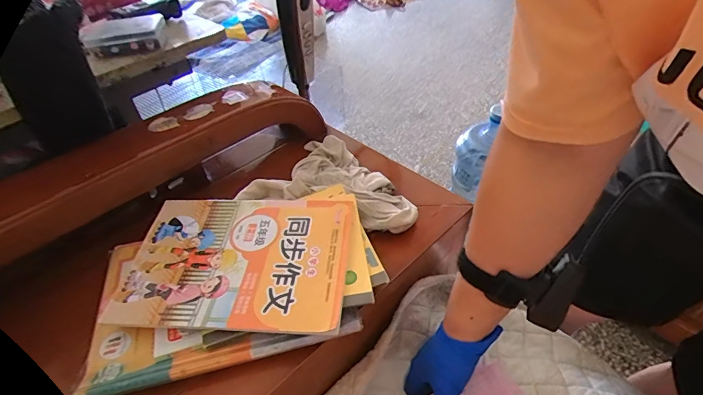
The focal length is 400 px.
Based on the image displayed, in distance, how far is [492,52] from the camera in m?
1.954

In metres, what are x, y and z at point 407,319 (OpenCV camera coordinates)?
(0.071, 0.154, 0.502)

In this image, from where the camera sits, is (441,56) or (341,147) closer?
(341,147)

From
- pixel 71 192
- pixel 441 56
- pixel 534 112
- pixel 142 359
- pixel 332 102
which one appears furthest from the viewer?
pixel 441 56

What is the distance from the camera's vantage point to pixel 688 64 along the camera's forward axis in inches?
6.62

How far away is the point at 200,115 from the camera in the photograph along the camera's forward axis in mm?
517

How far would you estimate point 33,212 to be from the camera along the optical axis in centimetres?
40.7

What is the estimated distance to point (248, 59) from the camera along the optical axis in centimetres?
212.6

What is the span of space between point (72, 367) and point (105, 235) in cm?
15.3

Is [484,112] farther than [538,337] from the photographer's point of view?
Yes

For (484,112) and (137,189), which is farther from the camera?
(484,112)

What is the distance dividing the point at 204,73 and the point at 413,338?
4.940 ft

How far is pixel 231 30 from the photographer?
2.294 m

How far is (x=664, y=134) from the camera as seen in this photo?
0.209 m

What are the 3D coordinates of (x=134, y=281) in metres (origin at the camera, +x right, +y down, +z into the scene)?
(-0.226, 0.088, 0.416)

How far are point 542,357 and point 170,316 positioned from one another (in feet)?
1.462

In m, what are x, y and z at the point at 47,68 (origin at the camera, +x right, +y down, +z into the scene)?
(-0.352, -0.149, 0.461)

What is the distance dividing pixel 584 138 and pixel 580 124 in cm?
1.5

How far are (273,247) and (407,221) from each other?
16.0 cm

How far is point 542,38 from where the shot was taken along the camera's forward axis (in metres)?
0.236

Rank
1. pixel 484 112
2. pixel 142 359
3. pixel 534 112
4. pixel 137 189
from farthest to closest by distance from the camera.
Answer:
pixel 484 112
pixel 137 189
pixel 142 359
pixel 534 112

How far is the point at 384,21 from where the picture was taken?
235.6 centimetres

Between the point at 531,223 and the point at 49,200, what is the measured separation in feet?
1.540
